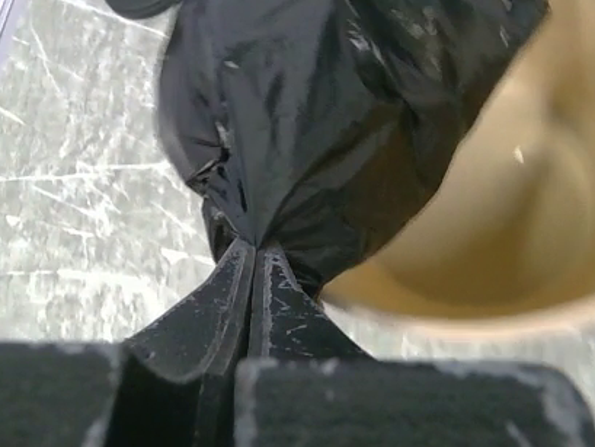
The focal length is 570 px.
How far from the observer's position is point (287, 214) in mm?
153

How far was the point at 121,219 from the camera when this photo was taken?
1.785ft

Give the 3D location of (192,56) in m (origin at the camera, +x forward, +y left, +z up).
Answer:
(0.181, 0.034, 0.055)

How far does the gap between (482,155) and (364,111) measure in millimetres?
310

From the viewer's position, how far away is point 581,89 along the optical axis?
0.414 metres

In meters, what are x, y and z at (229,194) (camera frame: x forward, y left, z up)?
(0.160, 0.019, 0.008)

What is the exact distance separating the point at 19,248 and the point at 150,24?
0.268 m

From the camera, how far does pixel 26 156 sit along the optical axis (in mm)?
597

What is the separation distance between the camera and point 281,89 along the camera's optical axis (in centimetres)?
16.5

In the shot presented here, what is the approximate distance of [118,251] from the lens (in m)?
0.538

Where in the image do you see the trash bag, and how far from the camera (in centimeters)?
[344, 79], 17.2 centimeters

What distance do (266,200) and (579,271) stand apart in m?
0.332

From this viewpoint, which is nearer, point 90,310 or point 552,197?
point 552,197

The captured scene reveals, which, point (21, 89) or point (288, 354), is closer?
point (288, 354)

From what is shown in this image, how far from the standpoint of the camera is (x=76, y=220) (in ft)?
1.836

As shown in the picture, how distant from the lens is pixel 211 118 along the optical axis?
17.2 centimetres

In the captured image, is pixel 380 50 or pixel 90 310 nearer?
pixel 380 50
